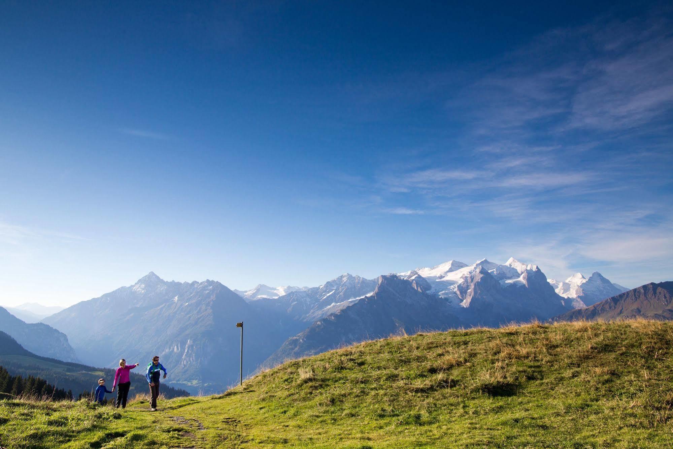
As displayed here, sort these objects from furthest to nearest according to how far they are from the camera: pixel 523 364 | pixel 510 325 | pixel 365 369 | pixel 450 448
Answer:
1. pixel 510 325
2. pixel 365 369
3. pixel 523 364
4. pixel 450 448

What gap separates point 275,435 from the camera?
48.4 feet

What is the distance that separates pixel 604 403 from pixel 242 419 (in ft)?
56.4

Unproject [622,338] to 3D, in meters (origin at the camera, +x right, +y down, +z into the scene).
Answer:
(16.99, 6.75, 20.50)

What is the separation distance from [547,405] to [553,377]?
309 centimetres

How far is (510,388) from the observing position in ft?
56.4

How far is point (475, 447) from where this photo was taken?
11531 millimetres

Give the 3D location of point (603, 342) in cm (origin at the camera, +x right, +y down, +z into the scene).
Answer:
(1557, 690, 2014)

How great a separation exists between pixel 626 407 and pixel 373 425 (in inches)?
397

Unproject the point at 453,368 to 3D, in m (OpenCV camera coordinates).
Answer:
(7.00, 8.55, 20.56)

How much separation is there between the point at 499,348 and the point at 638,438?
35.9 feet

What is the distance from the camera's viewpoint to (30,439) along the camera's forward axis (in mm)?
11883

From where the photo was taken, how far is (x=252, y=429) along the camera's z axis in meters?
16.4

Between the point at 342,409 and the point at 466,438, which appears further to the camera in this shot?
the point at 342,409

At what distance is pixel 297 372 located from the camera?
2622cm

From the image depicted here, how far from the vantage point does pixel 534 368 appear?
61.3ft

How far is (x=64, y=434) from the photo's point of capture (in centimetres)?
1285

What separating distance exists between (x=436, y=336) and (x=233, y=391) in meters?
17.2

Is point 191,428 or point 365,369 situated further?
point 365,369

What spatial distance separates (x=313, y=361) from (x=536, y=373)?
16549 mm

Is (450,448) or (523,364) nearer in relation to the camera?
(450,448)

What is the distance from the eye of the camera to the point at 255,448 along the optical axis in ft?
42.4

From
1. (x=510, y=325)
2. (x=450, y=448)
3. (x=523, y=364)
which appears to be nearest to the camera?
(x=450, y=448)
